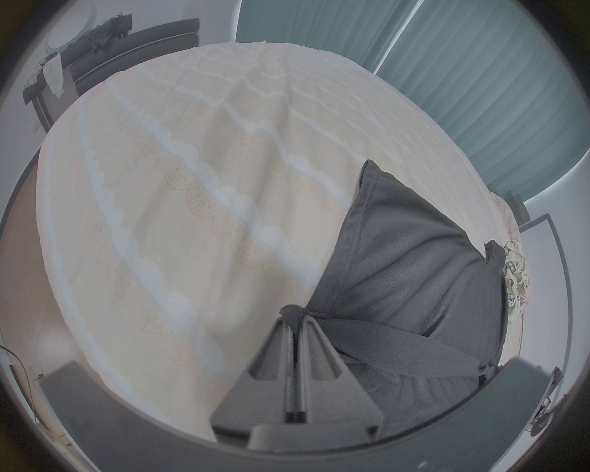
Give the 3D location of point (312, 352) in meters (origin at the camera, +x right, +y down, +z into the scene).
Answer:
(0.008, 0.049, 0.059)

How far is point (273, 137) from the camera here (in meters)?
0.137

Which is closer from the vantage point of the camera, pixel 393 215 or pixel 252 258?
pixel 252 258

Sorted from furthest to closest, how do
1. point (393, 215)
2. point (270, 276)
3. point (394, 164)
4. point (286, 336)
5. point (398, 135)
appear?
1. point (398, 135)
2. point (394, 164)
3. point (393, 215)
4. point (270, 276)
5. point (286, 336)

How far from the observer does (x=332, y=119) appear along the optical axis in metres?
0.194

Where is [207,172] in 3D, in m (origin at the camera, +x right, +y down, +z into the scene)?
(-0.067, -0.050, 0.110)

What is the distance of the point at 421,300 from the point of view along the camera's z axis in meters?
0.120

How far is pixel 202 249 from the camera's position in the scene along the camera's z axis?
9.2cm

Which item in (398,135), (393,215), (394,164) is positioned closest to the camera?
(393,215)

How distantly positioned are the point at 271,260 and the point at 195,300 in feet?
0.172

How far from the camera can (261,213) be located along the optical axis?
108 millimetres

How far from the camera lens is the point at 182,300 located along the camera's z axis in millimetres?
79

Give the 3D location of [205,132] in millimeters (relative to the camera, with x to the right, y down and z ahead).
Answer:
(-83, -98, 122)

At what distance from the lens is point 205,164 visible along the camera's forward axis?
0.111 meters

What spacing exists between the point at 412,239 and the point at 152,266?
0.214m

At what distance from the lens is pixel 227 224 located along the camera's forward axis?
0.101m

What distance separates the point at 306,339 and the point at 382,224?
0.116 metres

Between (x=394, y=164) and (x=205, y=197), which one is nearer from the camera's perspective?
(x=205, y=197)

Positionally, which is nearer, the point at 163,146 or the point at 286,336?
the point at 286,336

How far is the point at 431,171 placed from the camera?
0.804ft

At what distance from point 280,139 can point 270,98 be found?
0.090m

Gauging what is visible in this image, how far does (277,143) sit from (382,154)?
0.518 feet

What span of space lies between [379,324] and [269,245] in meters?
0.101
